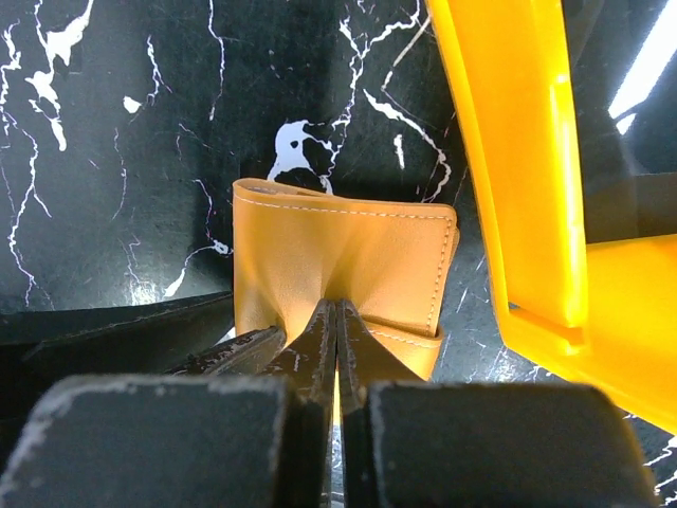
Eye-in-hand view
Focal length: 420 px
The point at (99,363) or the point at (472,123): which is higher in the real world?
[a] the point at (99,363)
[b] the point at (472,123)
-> [a]
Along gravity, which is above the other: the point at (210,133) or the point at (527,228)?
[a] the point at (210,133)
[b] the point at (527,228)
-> [b]
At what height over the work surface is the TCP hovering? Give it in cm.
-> 1.6 centimetres
